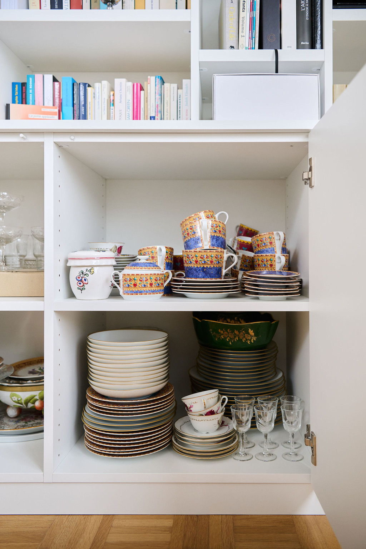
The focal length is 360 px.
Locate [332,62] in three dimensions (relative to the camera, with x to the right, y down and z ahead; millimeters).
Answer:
(419, -597, 1004)

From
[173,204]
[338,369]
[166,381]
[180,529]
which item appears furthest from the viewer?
[173,204]

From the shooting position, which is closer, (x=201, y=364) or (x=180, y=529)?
(x=180, y=529)

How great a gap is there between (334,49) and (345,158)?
2.55 ft

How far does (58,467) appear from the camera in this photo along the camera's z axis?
0.93 metres

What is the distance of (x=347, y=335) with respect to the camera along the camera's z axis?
2.08ft

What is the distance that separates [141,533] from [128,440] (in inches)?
8.2

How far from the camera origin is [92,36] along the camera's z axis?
1.09m

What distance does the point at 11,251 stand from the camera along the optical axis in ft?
3.78

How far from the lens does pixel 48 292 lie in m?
0.91

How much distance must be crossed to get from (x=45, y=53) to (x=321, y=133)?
3.16ft

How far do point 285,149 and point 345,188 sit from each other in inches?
14.6

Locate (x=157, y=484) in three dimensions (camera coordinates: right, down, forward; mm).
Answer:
(-66, 533, 908)

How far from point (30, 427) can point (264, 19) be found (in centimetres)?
140

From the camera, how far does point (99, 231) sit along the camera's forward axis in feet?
4.20

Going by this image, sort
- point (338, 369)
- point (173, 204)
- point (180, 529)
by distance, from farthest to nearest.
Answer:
point (173, 204), point (180, 529), point (338, 369)

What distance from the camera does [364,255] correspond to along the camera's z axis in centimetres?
57

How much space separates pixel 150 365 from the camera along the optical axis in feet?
3.31

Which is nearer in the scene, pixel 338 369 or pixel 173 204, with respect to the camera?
pixel 338 369

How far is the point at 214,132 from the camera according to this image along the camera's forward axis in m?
0.89

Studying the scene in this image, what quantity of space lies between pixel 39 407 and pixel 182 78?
1.24 meters

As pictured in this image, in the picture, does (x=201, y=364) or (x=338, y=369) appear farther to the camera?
(x=201, y=364)

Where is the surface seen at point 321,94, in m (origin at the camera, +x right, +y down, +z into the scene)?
(0.38, -0.49, 0.98)
